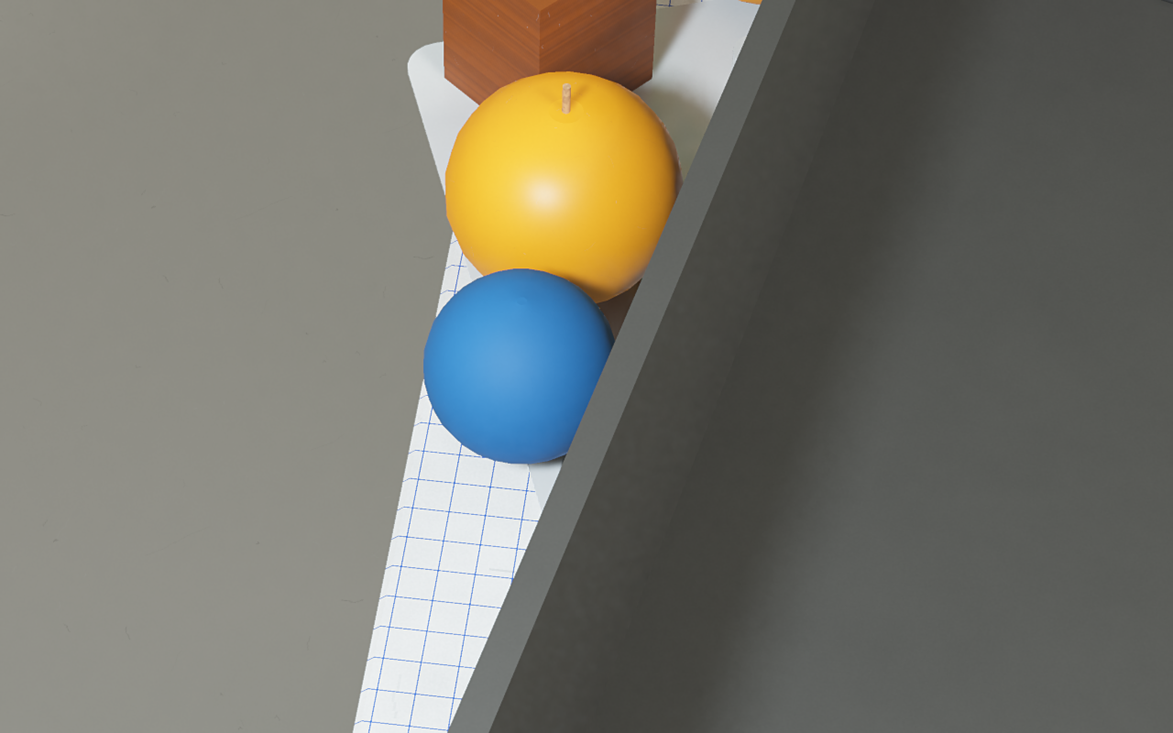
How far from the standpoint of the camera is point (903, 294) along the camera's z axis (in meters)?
0.910

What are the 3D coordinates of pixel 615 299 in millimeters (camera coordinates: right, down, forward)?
(9, -21, 909)

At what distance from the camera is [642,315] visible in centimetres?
74.6

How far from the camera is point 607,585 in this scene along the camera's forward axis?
77.0 centimetres

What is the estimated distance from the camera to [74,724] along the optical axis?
1766 millimetres

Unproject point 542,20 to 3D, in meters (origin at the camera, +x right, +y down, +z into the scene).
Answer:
(-0.014, -0.108, 0.907)

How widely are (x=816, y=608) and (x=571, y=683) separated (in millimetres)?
104

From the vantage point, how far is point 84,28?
2162mm

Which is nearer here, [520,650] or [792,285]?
[520,650]

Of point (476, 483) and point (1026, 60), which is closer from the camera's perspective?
point (476, 483)

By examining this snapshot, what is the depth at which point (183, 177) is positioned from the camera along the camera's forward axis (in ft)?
6.777

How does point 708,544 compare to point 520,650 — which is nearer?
point 520,650

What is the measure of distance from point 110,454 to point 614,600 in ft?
3.799

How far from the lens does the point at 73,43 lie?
2.151 m

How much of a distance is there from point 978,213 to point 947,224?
1.2 cm

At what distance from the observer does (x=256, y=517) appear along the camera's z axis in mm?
1871

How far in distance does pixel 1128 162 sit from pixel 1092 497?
0.141 m

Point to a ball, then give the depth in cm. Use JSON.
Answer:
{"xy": [516, 364], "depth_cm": 82.4}
